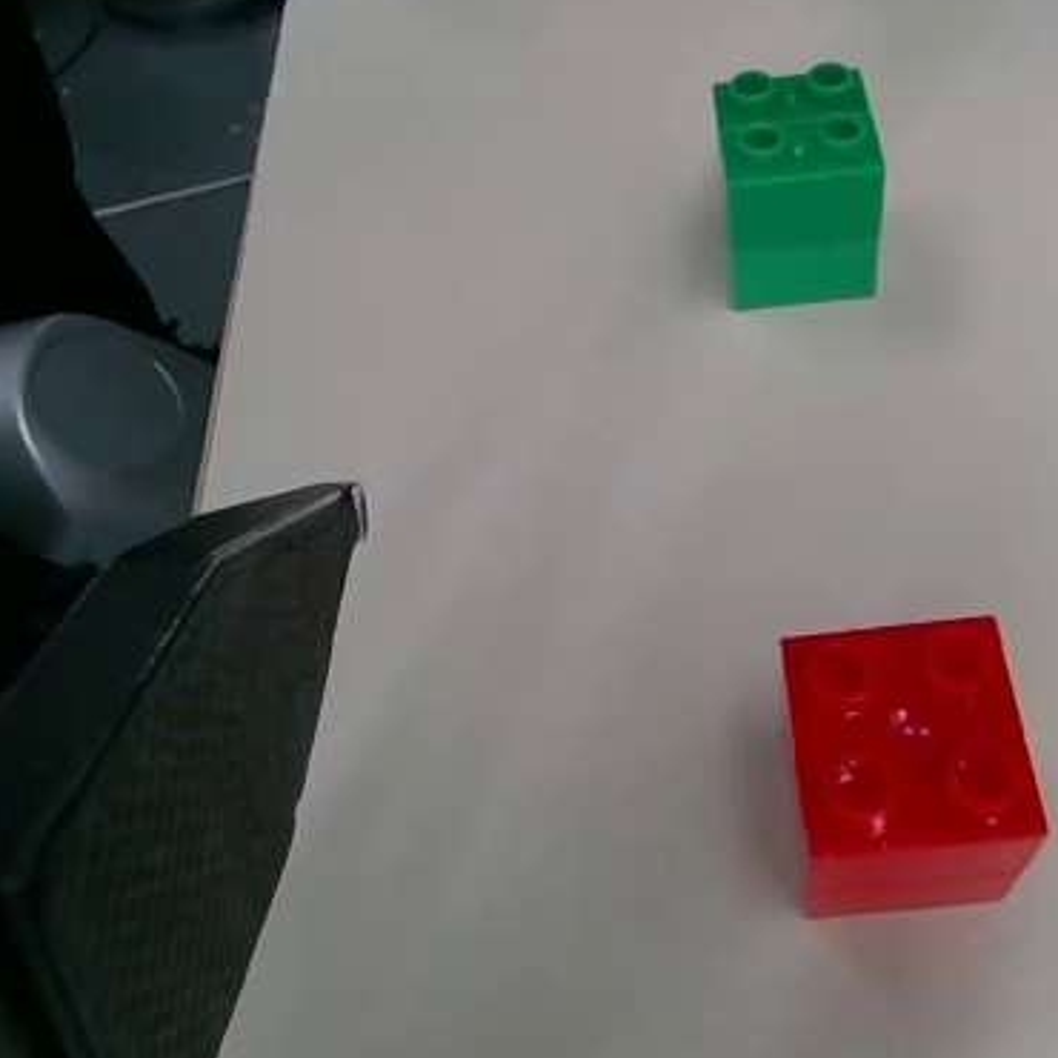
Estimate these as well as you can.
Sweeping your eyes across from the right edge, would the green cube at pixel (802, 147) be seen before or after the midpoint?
before
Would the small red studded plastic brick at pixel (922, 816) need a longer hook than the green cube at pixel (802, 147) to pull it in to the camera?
no
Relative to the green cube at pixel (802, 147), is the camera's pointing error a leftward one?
yes
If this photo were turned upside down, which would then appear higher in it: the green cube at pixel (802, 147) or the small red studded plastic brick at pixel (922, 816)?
the small red studded plastic brick
